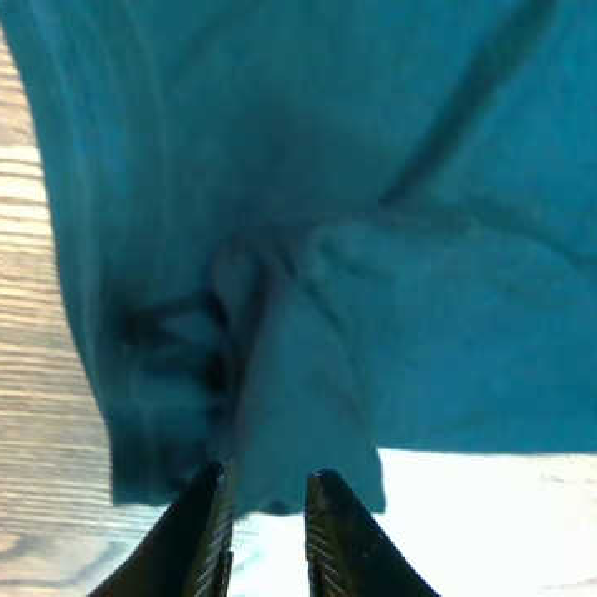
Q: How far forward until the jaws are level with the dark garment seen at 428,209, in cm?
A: 13.0 cm ahead.
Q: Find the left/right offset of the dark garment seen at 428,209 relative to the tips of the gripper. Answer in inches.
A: Maybe 2.4 in right.
